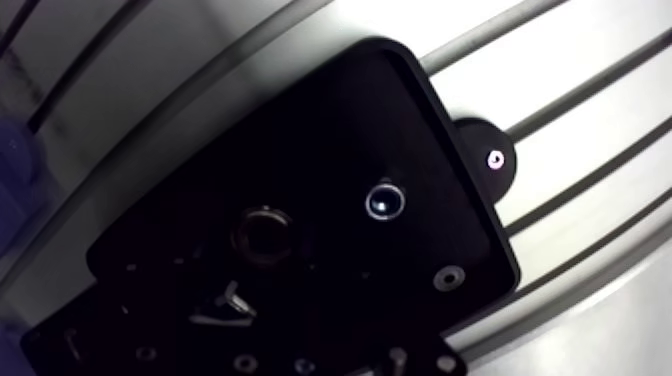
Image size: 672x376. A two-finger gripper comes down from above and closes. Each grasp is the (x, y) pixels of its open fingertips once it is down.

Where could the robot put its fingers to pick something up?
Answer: [[342, 203], [425, 182]]

